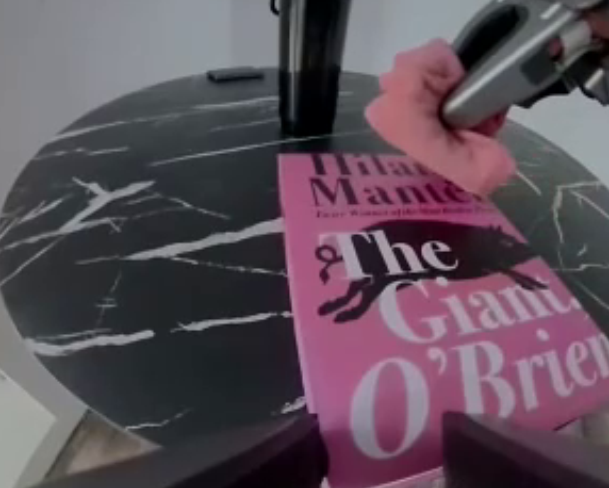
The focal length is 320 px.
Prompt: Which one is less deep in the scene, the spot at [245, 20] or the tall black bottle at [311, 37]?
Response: The tall black bottle at [311, 37]

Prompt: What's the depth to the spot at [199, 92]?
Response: 53.8 centimeters

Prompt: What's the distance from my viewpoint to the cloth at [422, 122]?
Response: 18.7 centimeters

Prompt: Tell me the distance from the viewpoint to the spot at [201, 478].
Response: 5.2 centimeters

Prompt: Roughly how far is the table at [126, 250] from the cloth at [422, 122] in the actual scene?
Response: 21.8 centimeters

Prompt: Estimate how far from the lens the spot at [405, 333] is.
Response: 13.5 centimeters

